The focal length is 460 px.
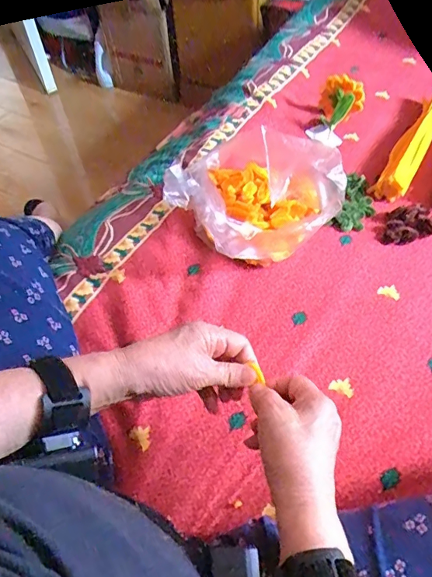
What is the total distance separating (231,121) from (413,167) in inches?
11.93

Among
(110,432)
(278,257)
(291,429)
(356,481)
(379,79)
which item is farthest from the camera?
(379,79)

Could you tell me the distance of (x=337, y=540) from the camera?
0.29 metres

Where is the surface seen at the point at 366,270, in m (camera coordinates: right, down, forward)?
(0.200, -0.024, 0.608)

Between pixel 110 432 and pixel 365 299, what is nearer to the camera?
pixel 110 432

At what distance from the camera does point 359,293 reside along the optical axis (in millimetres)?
588

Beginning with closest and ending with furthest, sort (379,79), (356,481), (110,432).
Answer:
(356,481), (110,432), (379,79)

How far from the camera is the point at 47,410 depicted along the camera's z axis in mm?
334

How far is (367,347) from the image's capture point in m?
0.54

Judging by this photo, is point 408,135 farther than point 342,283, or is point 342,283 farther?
point 408,135

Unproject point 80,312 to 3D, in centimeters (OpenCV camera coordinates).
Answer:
(-17.7, 3.2, 59.8)

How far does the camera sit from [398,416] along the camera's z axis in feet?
1.58

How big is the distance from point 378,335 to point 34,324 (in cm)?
40.2

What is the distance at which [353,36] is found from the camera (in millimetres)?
965

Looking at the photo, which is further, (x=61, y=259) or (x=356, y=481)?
(x=61, y=259)

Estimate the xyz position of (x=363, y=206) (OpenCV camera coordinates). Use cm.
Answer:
(21.4, -11.9, 66.4)

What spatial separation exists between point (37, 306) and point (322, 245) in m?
0.38

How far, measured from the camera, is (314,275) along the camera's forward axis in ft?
1.98

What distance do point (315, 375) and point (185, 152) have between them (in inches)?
17.06

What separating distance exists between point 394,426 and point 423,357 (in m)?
0.10

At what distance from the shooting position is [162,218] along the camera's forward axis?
2.238ft

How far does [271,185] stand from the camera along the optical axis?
582 millimetres

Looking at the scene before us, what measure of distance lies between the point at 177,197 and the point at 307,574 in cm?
39.8
